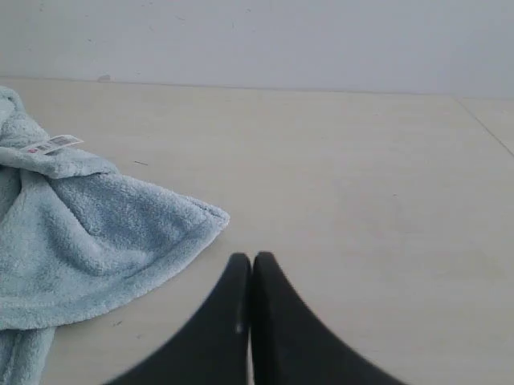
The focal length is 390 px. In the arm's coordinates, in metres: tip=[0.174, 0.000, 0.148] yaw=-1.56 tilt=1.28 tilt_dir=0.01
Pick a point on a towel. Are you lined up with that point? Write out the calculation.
Towel: pixel (104, 232)
Spot straight below the gripper: below the picture
Error right in the picture: about -0.119 m
Error up in the picture: about 0.158 m
Picture right, in the arm's axes = (cos(yaw), sin(yaw)) = (cos(-1.56), sin(-1.56)) = (0.011, -1.000)
Picture up, in the arm's axes = (-sin(yaw), cos(yaw)) = (1.000, 0.011)
Move = error right * picture right + error up * picture up = -0.119 * (0.011, -1.000) + 0.158 * (1.000, 0.011) = (0.157, 0.121) m
Goal = tip + move = (0.174, 0.000) + (0.157, 0.121) = (0.331, 0.121) m
Length of the move = sqrt(0.157^2 + 0.121^2) = 0.198 m
Lined up (within 0.02 m)? 0.198 >= 0.02, so no
